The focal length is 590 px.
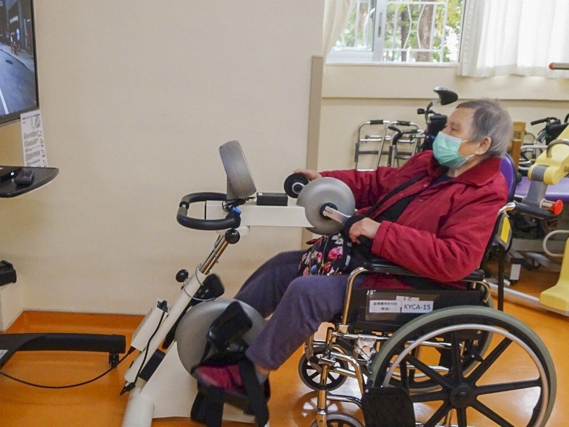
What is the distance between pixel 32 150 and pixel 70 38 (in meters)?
0.53

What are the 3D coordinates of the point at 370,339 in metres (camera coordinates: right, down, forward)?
(0.26, 0.37, 1.73)

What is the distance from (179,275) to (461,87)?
273cm

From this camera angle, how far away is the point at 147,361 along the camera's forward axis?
200 cm

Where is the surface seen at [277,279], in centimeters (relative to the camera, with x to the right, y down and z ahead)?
(-2, 23, 205)

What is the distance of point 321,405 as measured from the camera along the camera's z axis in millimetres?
1813

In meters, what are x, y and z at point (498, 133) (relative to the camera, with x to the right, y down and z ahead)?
(0.66, -0.25, 1.81)

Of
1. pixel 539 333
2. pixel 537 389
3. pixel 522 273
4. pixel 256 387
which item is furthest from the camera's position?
pixel 522 273

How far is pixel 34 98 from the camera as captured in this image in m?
2.28

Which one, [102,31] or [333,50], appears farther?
[333,50]

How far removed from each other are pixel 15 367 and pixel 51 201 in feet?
2.27

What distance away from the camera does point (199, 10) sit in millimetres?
2346

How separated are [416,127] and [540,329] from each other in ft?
5.24

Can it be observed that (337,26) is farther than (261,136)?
Yes

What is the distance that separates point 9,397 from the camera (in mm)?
2133

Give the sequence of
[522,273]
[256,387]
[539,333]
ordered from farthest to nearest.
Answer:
[522,273] > [539,333] > [256,387]

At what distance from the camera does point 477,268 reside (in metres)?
1.76

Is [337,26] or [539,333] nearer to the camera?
[539,333]

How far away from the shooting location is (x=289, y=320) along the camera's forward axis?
1.72m

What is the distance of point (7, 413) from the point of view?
6.69 ft

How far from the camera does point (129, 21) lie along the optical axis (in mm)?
2363

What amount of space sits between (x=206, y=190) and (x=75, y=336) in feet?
2.57

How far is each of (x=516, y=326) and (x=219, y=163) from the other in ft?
4.45
